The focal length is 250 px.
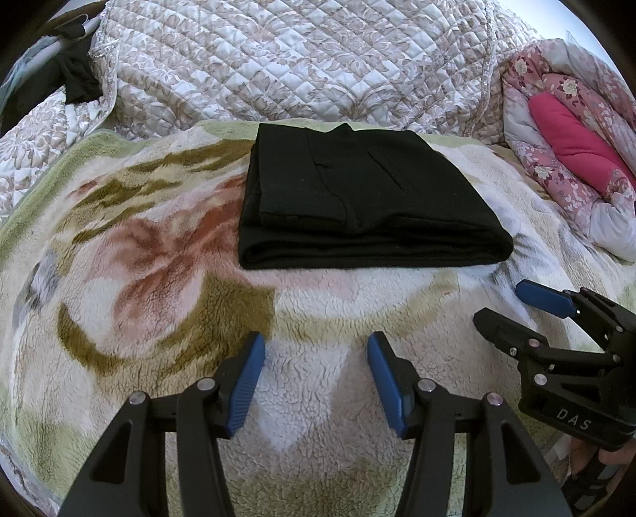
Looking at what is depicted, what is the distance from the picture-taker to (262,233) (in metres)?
0.138

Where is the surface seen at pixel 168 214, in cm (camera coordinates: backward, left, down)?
(-20.0, 14.0, -5.7)

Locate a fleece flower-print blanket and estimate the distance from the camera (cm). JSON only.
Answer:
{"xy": [159, 286], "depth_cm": 14.7}

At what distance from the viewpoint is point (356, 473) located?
79 millimetres

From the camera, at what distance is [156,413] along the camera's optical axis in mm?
62

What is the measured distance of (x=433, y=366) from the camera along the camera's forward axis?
111 mm

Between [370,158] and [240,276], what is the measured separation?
0.539 ft

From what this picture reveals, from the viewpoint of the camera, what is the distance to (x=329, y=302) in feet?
0.445

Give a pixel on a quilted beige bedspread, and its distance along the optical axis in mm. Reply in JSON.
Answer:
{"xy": [302, 64], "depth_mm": 306}

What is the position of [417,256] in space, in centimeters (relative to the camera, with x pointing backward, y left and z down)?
(-15.5, -6.9, -1.2)

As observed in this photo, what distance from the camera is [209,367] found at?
10.9 cm

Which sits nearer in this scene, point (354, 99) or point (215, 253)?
point (215, 253)

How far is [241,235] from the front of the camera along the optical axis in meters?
0.141

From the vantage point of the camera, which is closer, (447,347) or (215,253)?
(447,347)

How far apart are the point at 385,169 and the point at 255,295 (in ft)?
0.514

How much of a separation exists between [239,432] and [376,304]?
3.88 inches

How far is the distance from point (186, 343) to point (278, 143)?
18.5 cm

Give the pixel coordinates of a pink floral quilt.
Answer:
(572, 139)

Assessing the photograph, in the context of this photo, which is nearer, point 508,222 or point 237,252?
point 237,252

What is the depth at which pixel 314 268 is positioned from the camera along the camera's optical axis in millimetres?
150
